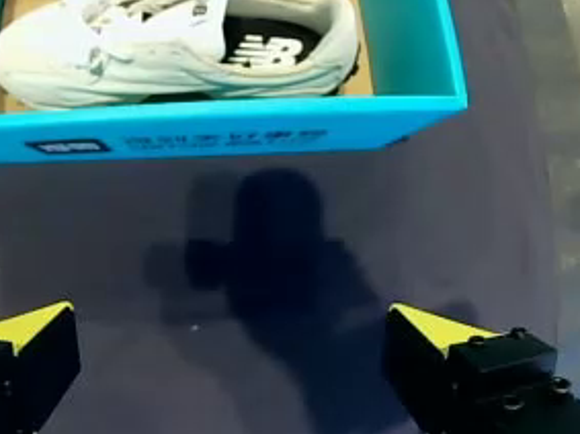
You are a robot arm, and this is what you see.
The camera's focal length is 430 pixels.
Which is the far one, the boxed shoe near (175, 46) or point (386, 424)?
A) point (386, 424)
B) the boxed shoe near (175, 46)

A)

Measure point (386, 424) to the boxed shoe near (175, 46), straight line.
A) 0.80 meters
B) 0.09 meters
C) 0.18 meters
D) 0.38 meters

D)

Give me the range from the camera to point (501, 70).
A) 0.82 meters
B) 0.41 meters
C) 0.21 meters

B)

What's the depth to point (109, 373)?
A) 0.23 meters
B) 0.34 meters

B)

distance camera point (478, 25)
A) 0.41 meters
B) 0.19 meters

A)

Depth check: which is nearer the camera, point (89, 148) or point (136, 400)?
A) point (89, 148)
B) point (136, 400)

A)

What's the distance to point (318, 91) from the camera position?
A) 0.16 meters
B) 0.29 meters
C) 0.54 meters

B)

